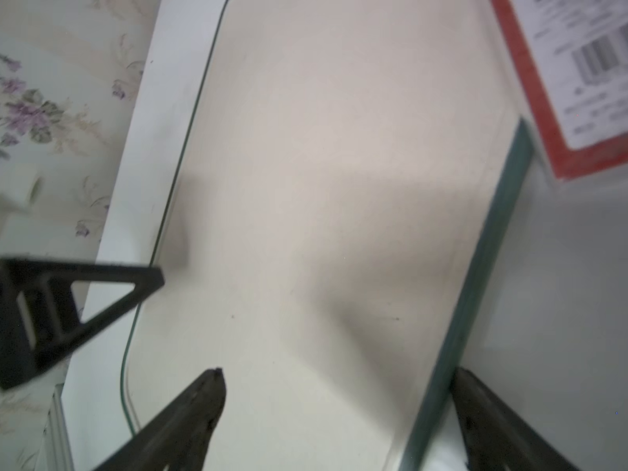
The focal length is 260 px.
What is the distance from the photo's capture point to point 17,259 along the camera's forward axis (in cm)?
15.5

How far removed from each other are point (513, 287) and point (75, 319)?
0.229 meters

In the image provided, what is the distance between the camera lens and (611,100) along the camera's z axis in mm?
70

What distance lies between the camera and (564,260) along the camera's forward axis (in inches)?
2.94

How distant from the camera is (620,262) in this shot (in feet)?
0.222

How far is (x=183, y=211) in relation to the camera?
23.6 cm

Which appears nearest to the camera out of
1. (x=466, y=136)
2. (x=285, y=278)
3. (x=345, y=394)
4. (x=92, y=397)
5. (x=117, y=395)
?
(x=466, y=136)

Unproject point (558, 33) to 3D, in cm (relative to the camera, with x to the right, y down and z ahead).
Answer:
(7.7, -5.9, 7.8)

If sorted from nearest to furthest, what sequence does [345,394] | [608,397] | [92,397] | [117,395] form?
1. [608,397]
2. [345,394]
3. [117,395]
4. [92,397]

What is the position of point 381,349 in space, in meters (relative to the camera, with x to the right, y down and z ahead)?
(0.028, 0.044, 0.107)

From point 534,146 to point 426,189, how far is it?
1.37 inches

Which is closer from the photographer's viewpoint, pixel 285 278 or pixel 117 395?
pixel 285 278

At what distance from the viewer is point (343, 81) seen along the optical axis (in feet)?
0.433

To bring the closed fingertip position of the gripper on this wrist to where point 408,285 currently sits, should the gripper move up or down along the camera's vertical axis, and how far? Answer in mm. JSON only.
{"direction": "up", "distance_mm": 32}

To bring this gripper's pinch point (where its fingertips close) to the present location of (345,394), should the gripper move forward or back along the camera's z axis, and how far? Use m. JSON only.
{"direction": "forward", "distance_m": 0.020}

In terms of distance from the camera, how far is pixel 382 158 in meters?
0.112

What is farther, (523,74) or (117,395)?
(117,395)

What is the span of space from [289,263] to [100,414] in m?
0.332

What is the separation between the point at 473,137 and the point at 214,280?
0.167 metres

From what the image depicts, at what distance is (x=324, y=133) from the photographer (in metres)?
0.136

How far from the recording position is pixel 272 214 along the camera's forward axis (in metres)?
0.154

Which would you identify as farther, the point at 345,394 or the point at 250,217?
the point at 250,217

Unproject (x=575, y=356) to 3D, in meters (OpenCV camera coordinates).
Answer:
(0.075, 0.032, 0.071)

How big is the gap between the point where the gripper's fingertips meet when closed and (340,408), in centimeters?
3.0

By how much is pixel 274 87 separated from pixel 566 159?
15.5cm

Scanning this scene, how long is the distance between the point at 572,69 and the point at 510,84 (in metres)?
0.015

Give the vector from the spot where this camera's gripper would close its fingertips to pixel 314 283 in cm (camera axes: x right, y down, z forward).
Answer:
(-0.6, -2.8, 3.6)
